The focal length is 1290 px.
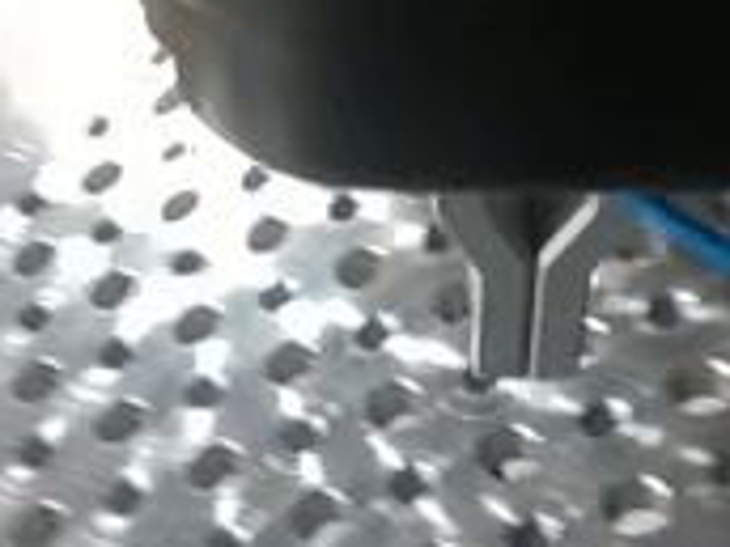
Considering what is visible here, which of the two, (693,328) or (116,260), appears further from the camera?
(116,260)

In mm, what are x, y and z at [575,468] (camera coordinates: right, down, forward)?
(29, 27, 175)

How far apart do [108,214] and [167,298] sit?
2.6 cm

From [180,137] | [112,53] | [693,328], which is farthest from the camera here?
[112,53]

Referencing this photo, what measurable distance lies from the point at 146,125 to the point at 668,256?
106mm

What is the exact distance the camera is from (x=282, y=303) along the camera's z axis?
21.0 centimetres

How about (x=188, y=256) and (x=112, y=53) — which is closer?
(x=188, y=256)

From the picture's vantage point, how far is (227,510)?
189mm

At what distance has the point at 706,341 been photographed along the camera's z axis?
0.592 feet

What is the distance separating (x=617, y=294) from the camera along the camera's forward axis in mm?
190

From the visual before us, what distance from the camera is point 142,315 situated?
21.8cm

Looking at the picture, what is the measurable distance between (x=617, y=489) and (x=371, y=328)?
0.160 feet

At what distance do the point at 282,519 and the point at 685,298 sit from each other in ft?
0.218

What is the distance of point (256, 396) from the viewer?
20.0 centimetres

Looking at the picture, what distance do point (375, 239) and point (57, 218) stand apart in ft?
0.210

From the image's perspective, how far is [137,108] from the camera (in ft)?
0.822

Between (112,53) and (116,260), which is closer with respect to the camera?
(116,260)

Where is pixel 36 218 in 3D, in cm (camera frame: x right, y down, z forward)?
(-6.0, -1.0, 24.0)

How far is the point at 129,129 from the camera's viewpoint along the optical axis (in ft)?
0.812

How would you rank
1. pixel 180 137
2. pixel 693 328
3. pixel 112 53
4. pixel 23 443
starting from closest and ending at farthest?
pixel 693 328, pixel 23 443, pixel 180 137, pixel 112 53

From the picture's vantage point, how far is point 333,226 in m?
0.216

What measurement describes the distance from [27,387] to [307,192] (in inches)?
2.24

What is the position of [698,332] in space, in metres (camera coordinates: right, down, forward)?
(0.048, 0.008, 0.182)
